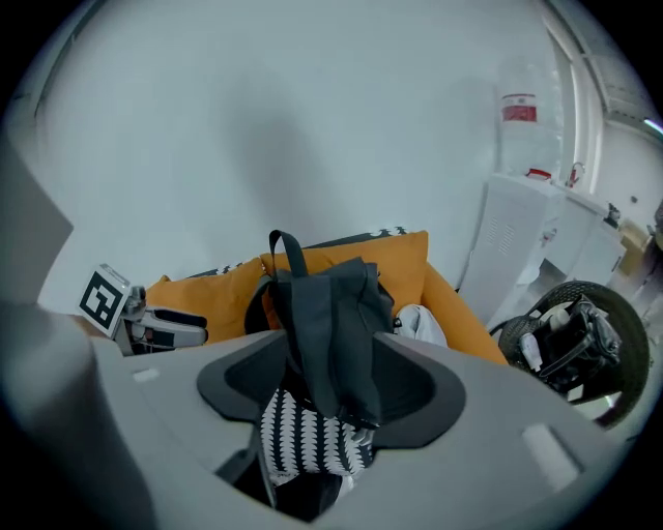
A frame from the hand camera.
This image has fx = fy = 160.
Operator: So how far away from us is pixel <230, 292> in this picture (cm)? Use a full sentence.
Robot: The estimated depth of pixel <230, 292> from the camera is 41.7 cm.
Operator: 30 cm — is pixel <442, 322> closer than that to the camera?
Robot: No.
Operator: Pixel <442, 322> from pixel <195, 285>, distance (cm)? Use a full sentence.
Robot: Going straight from pixel <442, 322> to pixel <195, 285> covers 82.3 cm.
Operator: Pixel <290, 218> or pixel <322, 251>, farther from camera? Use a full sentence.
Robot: When pixel <290, 218> and pixel <322, 251> are compared by camera distance, the farther is pixel <290, 218>.
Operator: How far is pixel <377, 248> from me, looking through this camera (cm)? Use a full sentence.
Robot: In camera coordinates, pixel <377, 248> has a depth of 46.7 cm.
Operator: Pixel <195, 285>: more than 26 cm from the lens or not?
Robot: Yes.
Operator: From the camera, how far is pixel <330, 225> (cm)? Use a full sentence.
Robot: The depth of pixel <330, 225> is 57.0 cm.
